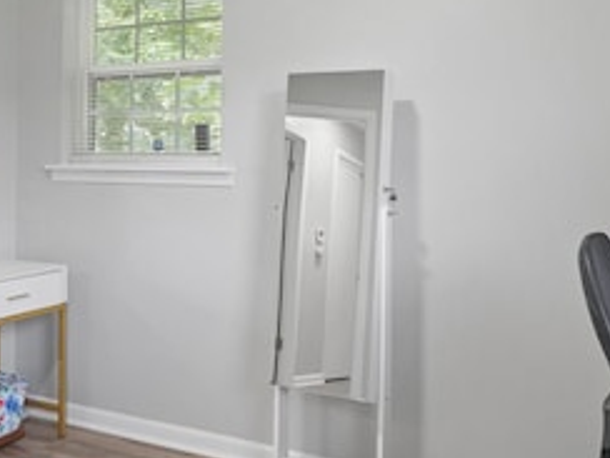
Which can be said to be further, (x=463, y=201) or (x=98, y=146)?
(x=98, y=146)

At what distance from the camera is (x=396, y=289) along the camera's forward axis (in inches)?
107

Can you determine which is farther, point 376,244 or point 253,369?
point 253,369

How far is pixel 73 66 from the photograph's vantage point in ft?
11.6

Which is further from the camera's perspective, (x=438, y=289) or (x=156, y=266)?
(x=156, y=266)

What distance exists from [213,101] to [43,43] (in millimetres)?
1026

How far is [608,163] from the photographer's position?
232cm

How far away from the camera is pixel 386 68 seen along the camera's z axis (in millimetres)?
2607

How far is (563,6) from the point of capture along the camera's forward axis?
92.0 inches

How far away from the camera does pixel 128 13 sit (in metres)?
3.41

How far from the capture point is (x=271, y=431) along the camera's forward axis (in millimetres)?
3057

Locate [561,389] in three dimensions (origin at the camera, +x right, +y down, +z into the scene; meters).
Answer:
(0.86, 0.52, 2.45)

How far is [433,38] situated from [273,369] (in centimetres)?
138

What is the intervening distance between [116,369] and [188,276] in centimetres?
61

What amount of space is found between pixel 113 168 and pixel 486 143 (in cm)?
175

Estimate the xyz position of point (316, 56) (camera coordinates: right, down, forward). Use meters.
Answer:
(0.05, -0.69, 2.81)

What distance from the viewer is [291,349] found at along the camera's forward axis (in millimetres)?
2745

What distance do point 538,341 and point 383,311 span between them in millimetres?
532

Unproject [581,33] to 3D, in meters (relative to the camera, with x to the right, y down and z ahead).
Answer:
(0.93, -0.66, 2.32)

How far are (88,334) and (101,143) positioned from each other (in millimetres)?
912

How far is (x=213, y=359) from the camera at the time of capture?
317 centimetres
